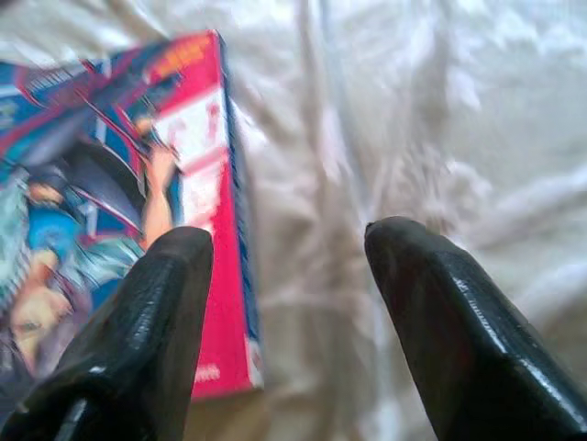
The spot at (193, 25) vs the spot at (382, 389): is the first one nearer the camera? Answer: No.
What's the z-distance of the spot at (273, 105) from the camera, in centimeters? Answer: Approximately 20.0 centimeters.
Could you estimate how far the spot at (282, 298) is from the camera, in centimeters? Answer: Approximately 15.2 centimeters.
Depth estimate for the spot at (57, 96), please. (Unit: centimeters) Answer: Approximately 21.5 centimeters.
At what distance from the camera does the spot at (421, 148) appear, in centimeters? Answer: Approximately 17.5 centimeters.
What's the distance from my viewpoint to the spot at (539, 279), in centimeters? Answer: Approximately 13.8 centimeters.
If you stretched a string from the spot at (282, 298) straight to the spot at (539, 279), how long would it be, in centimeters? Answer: Approximately 10.0 centimeters.
